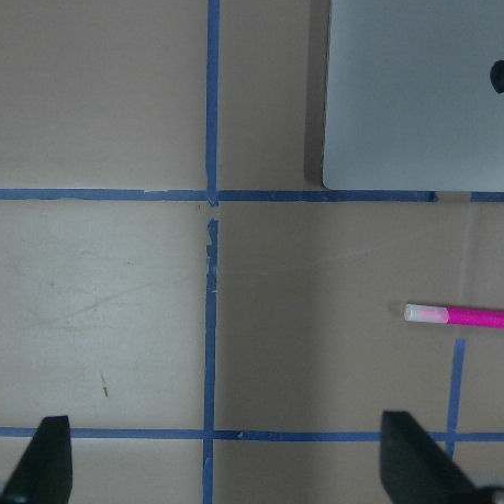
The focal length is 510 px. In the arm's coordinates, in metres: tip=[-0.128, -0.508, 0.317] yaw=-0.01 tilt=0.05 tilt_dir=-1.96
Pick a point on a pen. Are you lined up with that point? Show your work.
Pen: pixel (470, 317)
Spot straight below the gripper: (203, 250)
Gap right in the image ≈ 0.248 m
Gap up in the image ≈ -0.064 m
Image right, in the arm's axes = (cos(yaw), sin(yaw)) = (cos(-0.01), sin(-0.01)) = (1.000, -0.010)
Image up, in the arm's axes = (-sin(yaw), cos(yaw)) = (0.010, 1.000)
Move = gap right × image right + gap up × image up = 0.248 × (1.000, -0.010) + (-0.064) × (0.010, 1.000) = (0.247, -0.066) m
New position = tip + move = (-0.128, -0.508) + (0.247, -0.066) = (0.119, -0.574) m
Distance to move = √(0.247² + (-0.066)²) = 0.256 m
Lined up (within 0.02 m)? 0.256 ≥ 0.02, so no
